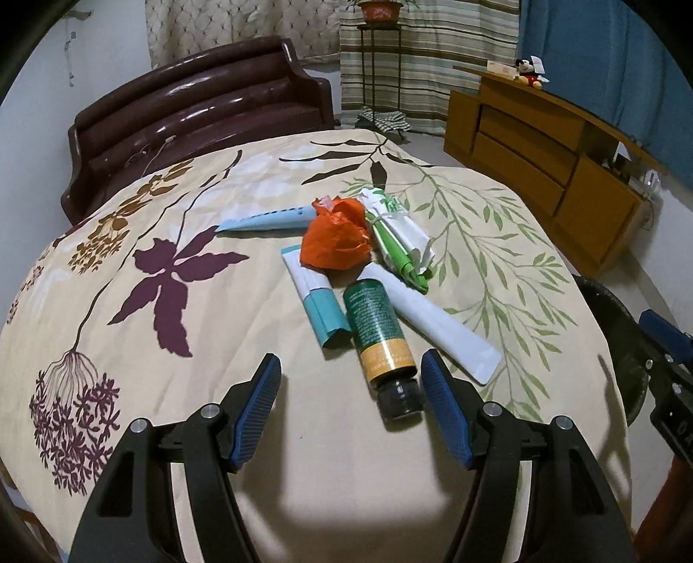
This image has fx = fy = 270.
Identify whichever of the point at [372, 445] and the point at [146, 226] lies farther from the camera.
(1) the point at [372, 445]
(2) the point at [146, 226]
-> (2)
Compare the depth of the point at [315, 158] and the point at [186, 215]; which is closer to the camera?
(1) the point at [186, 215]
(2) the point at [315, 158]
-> (1)
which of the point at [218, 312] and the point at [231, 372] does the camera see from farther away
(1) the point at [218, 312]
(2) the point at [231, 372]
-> (1)
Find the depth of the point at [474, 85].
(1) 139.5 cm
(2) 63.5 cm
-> (1)
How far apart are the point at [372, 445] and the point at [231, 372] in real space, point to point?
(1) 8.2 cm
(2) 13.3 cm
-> (1)
